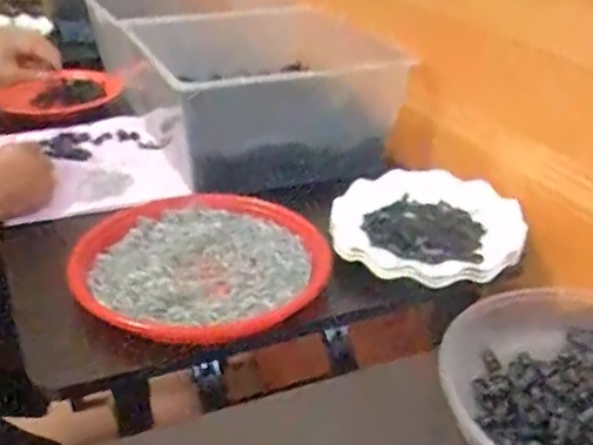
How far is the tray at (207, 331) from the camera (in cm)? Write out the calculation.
Opposite edges: (66, 265), (333, 265)
Physical size ≈ 26.4 cm
Size in the image = 333 - 66 = 267 px
Focal length ≈ 680 px
Distance from the camera = focal length · physical size / size in the image = 680 · 26.4 / 267 = 67.2 cm
